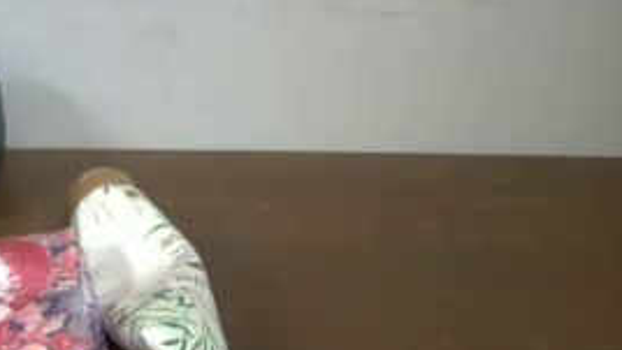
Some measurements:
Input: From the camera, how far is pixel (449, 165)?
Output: 620 mm
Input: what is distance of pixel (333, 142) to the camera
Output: 637 mm
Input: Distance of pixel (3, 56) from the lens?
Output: 596 mm
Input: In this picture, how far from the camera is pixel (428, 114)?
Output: 631 mm
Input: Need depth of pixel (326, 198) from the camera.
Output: 558 mm
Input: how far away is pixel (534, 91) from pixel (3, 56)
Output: 427 mm
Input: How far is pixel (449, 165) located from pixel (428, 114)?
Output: 46 mm
